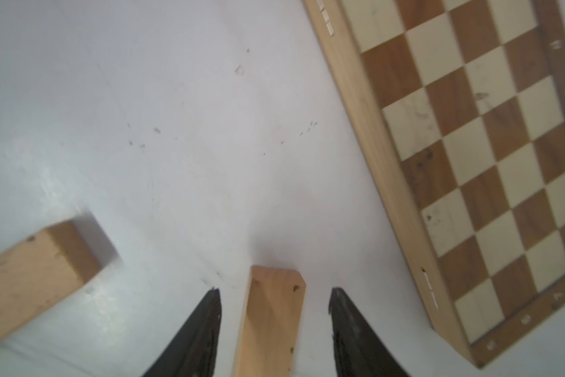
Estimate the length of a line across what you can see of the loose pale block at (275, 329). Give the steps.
True span ≈ 2.7 cm
Opposite edges: (243, 324), (298, 334)
Apparent span = √((298 - 243)² + (334 - 324)²) = 56 px
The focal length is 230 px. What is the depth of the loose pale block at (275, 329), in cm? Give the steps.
Depth = focal length × true span / apparent span = 230 × 2.7 / 56 = 11.1 cm
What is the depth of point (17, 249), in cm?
9.5
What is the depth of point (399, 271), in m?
0.148
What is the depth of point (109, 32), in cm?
11.2
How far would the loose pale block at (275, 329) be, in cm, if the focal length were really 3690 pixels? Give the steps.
Depth = focal length × true span / apparent span = 3690 × 2.7 / 56 = 177.9 cm
